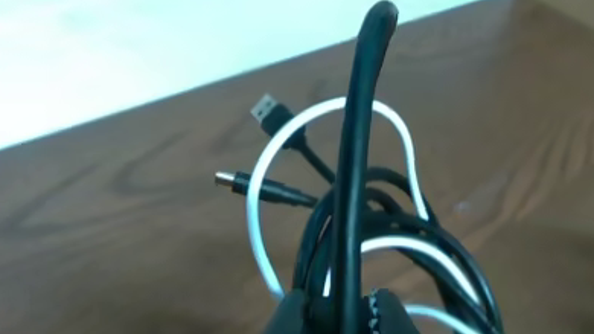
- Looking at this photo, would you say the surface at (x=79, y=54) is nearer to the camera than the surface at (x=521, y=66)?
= yep
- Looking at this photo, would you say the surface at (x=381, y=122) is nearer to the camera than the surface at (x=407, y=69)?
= yep
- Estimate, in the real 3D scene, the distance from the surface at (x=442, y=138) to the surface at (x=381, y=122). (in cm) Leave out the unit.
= 7.3
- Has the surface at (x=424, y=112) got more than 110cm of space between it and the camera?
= nope
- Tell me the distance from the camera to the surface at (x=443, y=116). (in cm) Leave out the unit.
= 59.0
